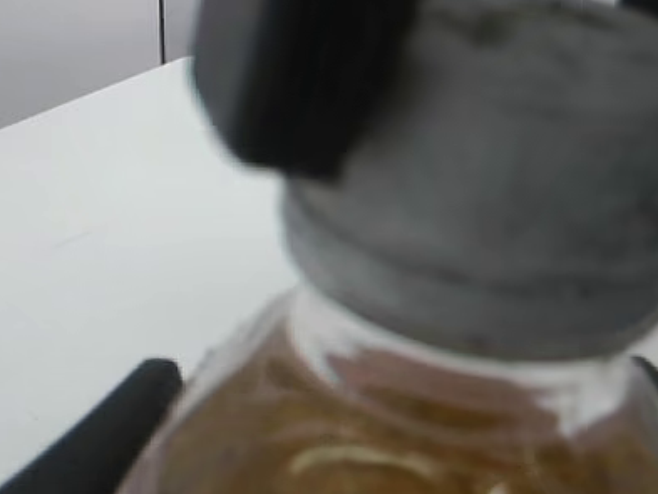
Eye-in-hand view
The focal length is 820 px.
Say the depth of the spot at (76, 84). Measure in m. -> Around 0.704 m
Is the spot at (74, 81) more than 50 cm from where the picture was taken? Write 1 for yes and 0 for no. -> 1
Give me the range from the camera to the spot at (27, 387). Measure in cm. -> Around 32.0 cm
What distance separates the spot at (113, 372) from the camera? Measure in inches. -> Around 13.0 in
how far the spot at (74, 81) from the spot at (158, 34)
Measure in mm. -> Around 98 mm
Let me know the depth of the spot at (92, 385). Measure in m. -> Around 0.323 m
